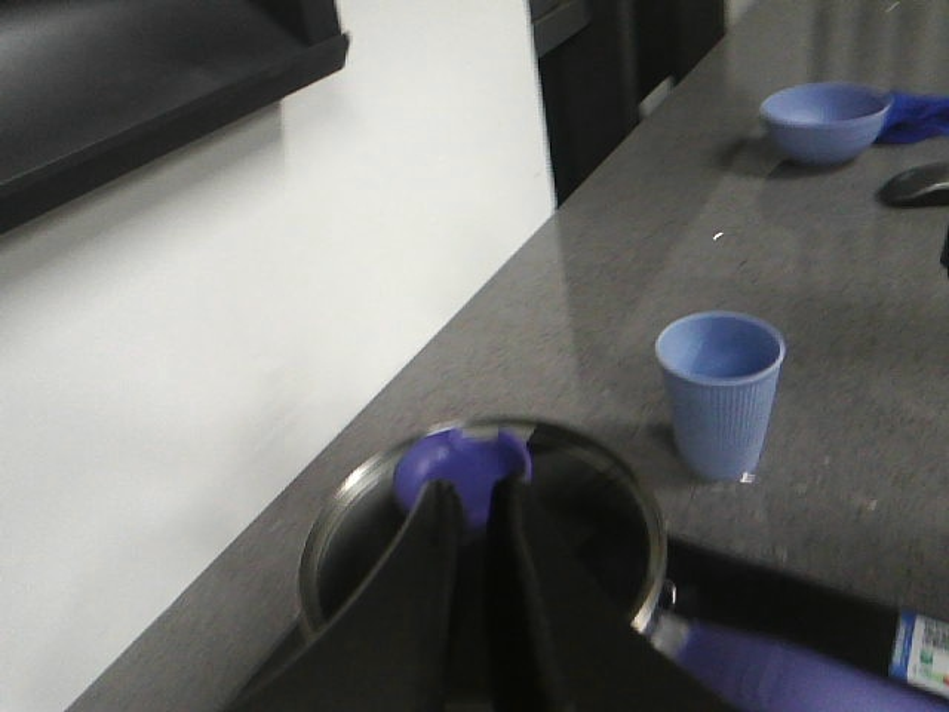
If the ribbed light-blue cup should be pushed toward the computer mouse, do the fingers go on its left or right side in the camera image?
left

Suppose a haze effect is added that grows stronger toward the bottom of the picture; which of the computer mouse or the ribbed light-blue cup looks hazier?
the ribbed light-blue cup

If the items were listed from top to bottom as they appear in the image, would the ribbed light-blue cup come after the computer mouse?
yes

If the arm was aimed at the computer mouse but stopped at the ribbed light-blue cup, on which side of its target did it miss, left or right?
left

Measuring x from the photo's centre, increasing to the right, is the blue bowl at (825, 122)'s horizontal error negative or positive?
positive

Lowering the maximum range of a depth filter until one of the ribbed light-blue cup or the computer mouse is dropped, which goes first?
the computer mouse

